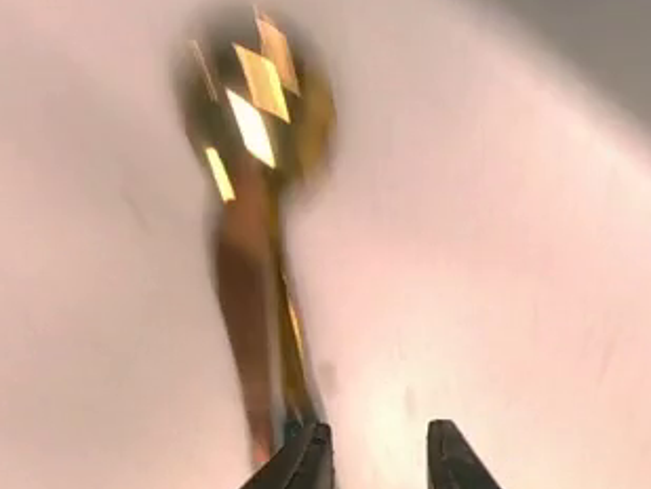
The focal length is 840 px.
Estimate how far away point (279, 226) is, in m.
0.228
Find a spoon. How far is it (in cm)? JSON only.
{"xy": [258, 100], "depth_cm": 21.9}
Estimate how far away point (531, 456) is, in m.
0.247
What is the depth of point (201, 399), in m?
0.242
